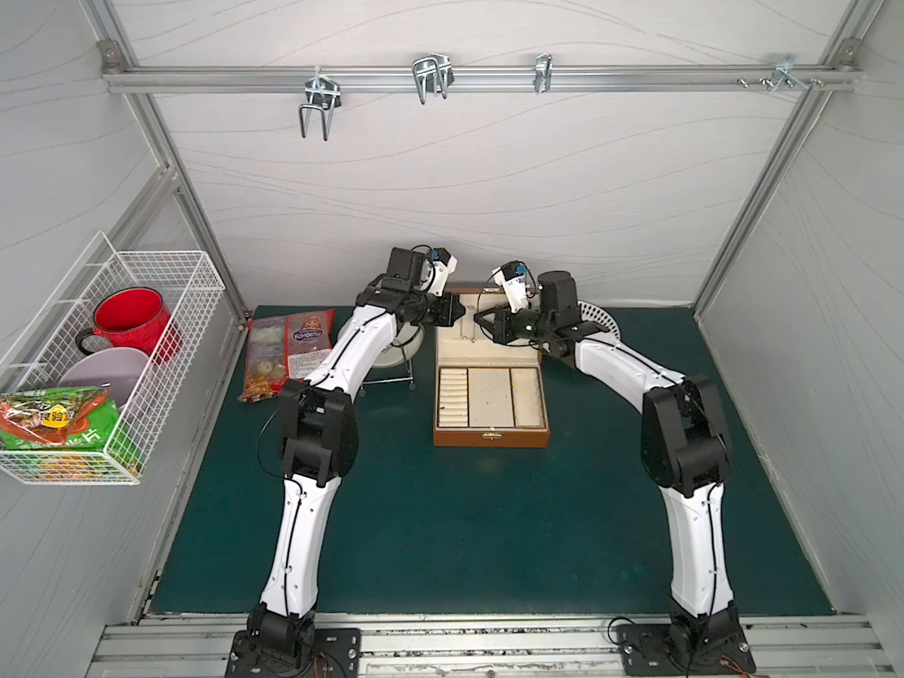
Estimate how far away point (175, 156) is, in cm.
92.9
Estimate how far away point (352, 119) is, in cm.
88.5
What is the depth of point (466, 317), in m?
1.005
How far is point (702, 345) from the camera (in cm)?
117.1
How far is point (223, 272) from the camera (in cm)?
113.9
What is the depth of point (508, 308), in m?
0.886
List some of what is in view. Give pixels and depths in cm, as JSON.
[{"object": "white patterned rim bowl", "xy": [588, 312], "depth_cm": 120.1}, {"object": "speckled cream plate", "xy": [406, 341], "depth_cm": 90.4}, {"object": "chrome wire plate stand", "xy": [410, 379], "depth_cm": 106.8}, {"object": "brown jewelry box", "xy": [490, 394], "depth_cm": 99.9}, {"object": "red candy bag", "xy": [280, 349], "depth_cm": 109.5}]
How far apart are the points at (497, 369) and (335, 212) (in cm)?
49.0
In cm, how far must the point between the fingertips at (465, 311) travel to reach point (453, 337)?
7.1
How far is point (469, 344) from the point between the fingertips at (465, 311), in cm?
8.4
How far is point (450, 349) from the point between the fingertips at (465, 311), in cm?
9.9
